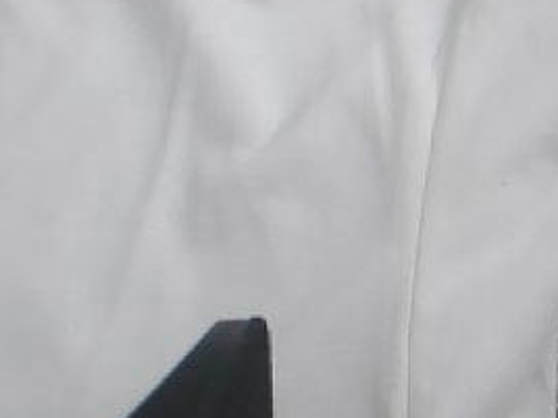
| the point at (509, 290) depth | 28.6 cm |
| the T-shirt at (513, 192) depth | 29.6 cm |
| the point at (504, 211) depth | 29.4 cm |
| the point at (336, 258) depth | 30.8 cm |
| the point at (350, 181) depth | 31.5 cm |
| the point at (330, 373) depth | 29.7 cm |
